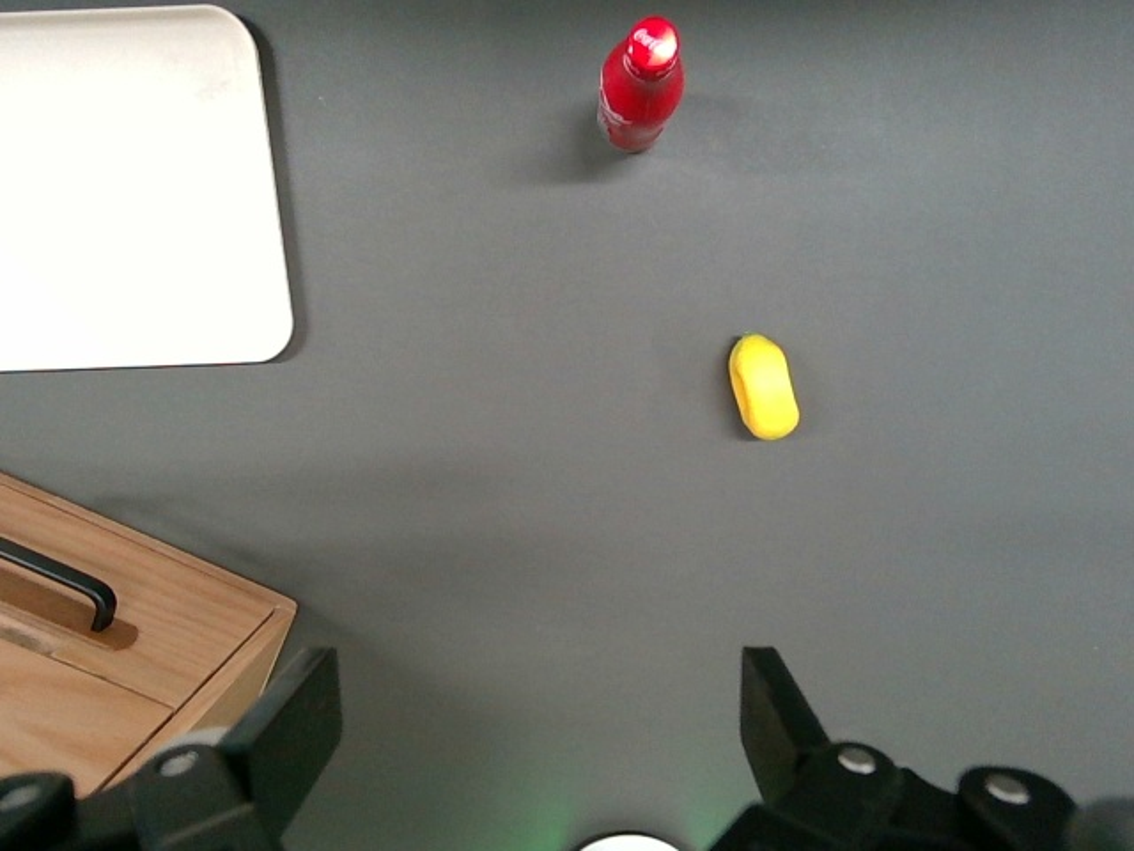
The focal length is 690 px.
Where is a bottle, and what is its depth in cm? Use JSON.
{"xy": [644, 75], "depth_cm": 36.4}
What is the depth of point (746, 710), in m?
0.135
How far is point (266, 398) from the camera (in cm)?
57.6
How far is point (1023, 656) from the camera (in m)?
0.633
